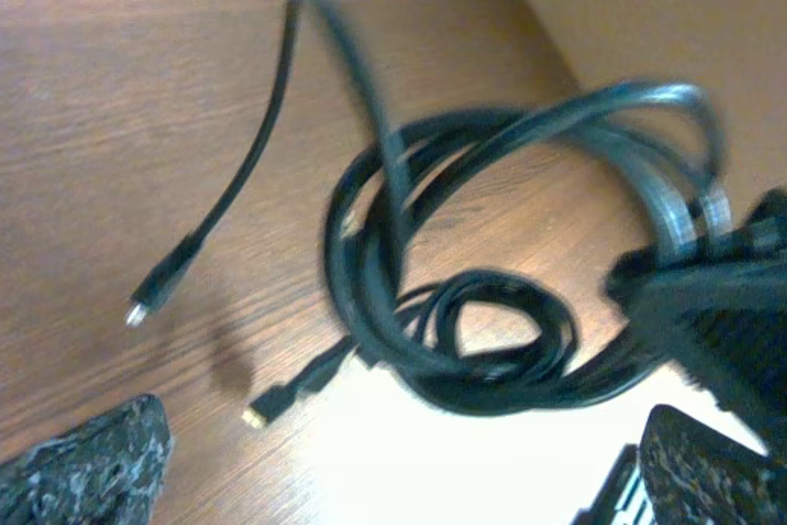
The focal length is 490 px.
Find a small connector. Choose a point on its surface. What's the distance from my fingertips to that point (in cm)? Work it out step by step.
Where the fingertips would meet: pixel (410, 427), depth ~ 9.5 cm
Small connector: pixel (156, 289), depth ~ 32.2 cm
Forward = object depth - fingertip depth = 32.2 - 9.5 = 22.7 cm
Right of the fingertips ~ -16.9 cm
Down from the fingertips ~ -1.0 cm
Total distance = sqrt(forward**2 + right**2 + down**2) = sqrt(22.7**2 + (-16.9)**2 + (-1.0)**2) = 28.3 cm
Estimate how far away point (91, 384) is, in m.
0.29
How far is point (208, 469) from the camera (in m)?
0.31
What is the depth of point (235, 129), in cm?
40.9
